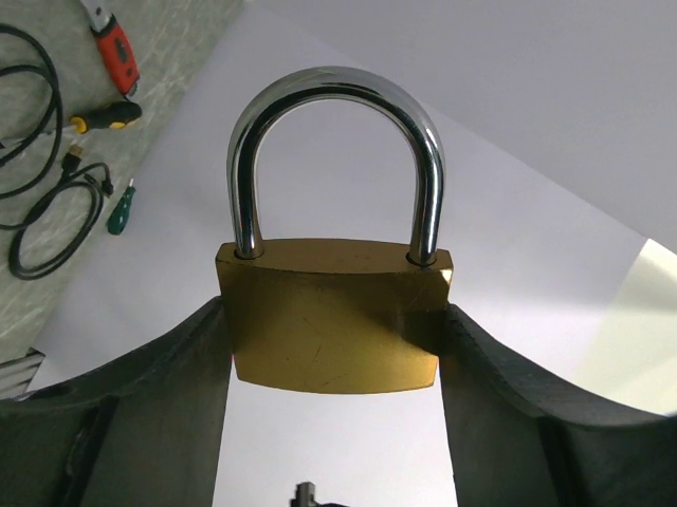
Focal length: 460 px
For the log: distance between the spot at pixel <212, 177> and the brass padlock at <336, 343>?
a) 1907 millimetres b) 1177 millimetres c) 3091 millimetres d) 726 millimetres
d)
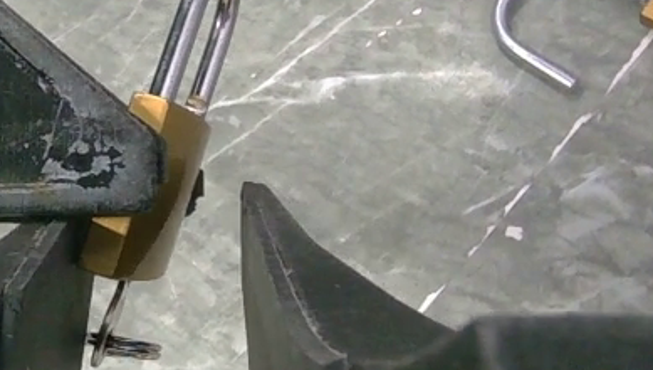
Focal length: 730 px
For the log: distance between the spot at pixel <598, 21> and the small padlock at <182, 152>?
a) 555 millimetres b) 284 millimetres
b)
